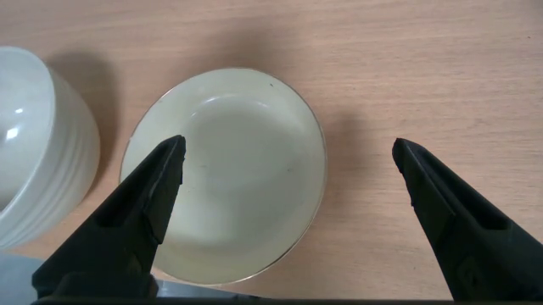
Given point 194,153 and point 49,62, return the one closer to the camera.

point 194,153

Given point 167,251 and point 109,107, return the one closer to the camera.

point 167,251

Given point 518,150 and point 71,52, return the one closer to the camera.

point 518,150

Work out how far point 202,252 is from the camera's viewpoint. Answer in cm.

about 17.2 centimetres

